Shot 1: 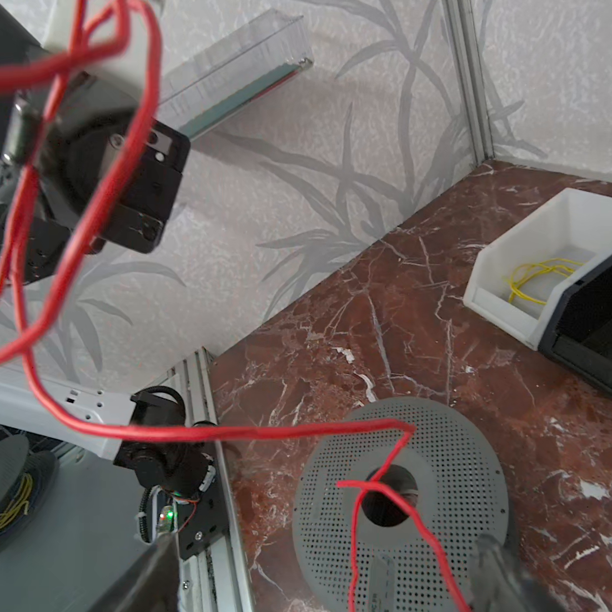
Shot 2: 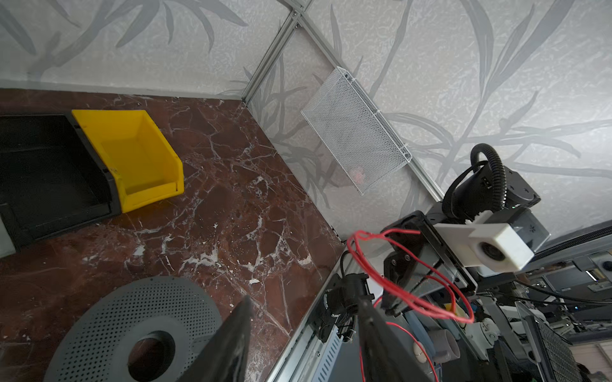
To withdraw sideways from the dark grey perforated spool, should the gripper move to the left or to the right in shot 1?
left
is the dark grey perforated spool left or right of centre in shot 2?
left
